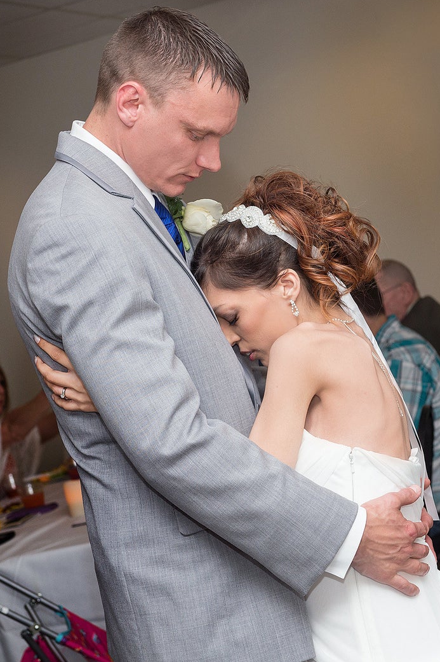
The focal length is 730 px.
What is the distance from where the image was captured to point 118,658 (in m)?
1.49

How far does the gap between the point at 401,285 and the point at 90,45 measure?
2772mm

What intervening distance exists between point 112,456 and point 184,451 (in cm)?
24

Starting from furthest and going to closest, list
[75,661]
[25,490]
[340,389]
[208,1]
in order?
[208,1] > [25,490] > [75,661] > [340,389]

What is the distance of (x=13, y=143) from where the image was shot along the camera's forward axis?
5623mm

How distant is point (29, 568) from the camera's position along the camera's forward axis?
254cm

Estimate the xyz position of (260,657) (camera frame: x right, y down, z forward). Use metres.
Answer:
(0.07, 0.61, 1.34)

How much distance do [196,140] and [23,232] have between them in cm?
43

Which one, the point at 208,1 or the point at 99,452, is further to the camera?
the point at 208,1

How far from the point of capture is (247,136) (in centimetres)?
508

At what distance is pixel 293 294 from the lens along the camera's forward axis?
162 cm

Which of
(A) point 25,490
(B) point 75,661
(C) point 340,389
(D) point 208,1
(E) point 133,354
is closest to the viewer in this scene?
(E) point 133,354

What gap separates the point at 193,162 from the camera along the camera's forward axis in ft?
5.21

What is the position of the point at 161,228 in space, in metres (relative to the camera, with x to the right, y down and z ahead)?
(-0.12, -0.21, 1.51)

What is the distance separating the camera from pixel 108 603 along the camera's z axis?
1.48m

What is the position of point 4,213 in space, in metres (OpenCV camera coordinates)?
(-1.70, -0.92, 5.72)

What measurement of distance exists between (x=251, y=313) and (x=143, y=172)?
39 centimetres

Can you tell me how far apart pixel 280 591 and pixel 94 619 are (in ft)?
4.67

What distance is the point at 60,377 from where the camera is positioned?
4.57ft

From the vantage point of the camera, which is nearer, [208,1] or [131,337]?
[131,337]

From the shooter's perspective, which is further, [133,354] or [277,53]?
[277,53]

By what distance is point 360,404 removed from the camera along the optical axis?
59.2 inches

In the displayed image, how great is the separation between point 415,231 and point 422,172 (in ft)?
1.32
